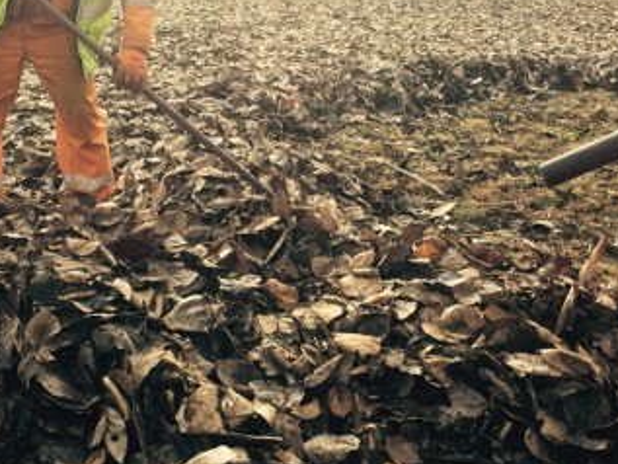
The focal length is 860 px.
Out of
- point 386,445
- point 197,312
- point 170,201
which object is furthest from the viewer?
point 170,201

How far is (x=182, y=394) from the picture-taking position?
111 inches

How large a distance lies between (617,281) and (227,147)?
260 centimetres

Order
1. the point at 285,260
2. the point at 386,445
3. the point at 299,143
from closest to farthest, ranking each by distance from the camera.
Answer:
the point at 386,445, the point at 285,260, the point at 299,143

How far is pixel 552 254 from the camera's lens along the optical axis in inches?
167

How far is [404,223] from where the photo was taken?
15.7ft

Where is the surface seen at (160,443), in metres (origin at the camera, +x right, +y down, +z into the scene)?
(-0.46, 0.66, 2.66)

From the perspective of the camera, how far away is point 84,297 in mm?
3166

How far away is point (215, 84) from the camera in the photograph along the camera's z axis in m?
7.45

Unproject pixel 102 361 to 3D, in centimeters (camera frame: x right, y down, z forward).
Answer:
(-71, 44, 290)

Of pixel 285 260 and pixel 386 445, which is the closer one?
pixel 386 445

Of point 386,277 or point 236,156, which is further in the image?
point 236,156

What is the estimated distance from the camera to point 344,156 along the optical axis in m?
5.87

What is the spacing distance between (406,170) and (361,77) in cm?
225

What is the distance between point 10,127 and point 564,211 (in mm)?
4055

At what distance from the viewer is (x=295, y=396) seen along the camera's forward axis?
9.54ft

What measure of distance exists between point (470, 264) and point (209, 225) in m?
1.35

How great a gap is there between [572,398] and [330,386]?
78cm

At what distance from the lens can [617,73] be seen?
7.86 metres

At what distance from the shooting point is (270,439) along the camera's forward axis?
8.65ft

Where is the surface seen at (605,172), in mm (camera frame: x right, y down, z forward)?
(1896, -383, 5597)

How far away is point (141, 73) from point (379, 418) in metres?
2.50

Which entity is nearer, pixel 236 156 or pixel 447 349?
pixel 447 349
